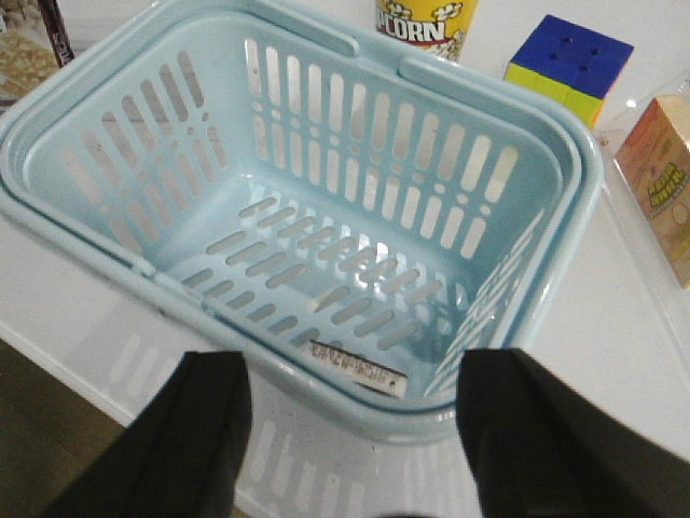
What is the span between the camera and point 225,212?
0.494 metres

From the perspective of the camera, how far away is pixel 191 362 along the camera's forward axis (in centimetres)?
10.8

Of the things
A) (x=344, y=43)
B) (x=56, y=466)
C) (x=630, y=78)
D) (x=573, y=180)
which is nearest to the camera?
(x=573, y=180)

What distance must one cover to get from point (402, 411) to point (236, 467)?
136mm

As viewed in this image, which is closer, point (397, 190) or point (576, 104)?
point (397, 190)

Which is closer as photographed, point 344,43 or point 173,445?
point 173,445

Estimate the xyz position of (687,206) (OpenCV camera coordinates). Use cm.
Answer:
(28.4, -3.3, 44.0)

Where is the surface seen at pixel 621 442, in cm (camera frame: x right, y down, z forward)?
(4.1, 2.9, 7.8)

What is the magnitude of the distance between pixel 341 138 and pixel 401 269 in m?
0.126

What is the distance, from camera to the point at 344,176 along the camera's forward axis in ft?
1.496

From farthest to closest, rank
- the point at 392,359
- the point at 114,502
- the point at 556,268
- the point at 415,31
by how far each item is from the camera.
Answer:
the point at 415,31
the point at 392,359
the point at 556,268
the point at 114,502

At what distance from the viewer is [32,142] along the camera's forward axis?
31.5cm

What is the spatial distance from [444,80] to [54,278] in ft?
1.197

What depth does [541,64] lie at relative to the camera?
0.479m

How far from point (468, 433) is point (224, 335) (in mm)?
159

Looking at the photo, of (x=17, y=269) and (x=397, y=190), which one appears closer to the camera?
(x=397, y=190)

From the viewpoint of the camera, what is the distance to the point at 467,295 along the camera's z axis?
452 mm

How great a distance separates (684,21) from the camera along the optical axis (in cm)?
66.1

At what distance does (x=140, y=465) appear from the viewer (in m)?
0.079

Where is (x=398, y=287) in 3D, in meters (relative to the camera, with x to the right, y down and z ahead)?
(0.049, 0.035, 0.456)

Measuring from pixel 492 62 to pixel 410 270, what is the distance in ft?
0.989

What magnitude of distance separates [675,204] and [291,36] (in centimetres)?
34.6

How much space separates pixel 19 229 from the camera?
286mm
